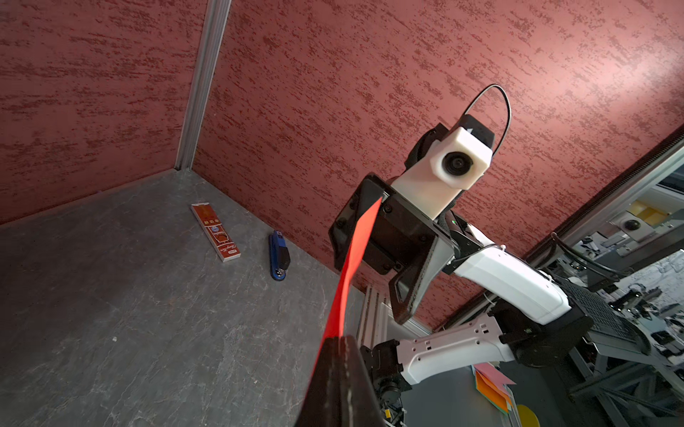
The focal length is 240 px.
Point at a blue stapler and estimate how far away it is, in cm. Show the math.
Pixel: (279, 251)
Opposite edges: (278, 231), (281, 280)
Size in pixels = √((281 - 278)² + (280 - 231)²) = 49 px
Actual size ≈ 14.0 cm
Distance = focal length · actual size / size in pixels = 240 · 14.0 / 49 = 68.6 cm
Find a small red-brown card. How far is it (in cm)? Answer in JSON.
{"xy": [224, 245], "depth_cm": 63.7}
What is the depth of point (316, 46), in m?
0.593
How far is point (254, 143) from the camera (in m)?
0.729
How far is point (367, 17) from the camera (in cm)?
54.8
